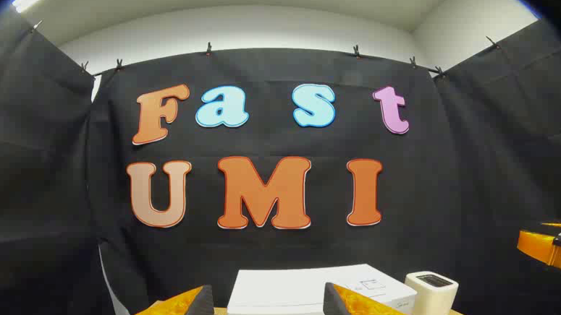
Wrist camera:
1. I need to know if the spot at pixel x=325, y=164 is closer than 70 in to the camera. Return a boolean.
true
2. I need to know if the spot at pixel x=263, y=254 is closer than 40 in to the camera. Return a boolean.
true
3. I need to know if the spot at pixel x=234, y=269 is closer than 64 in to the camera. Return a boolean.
true
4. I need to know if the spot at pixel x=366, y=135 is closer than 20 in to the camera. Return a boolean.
false
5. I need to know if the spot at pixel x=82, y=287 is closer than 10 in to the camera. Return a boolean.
false
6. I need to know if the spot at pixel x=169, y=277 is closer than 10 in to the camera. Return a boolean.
false
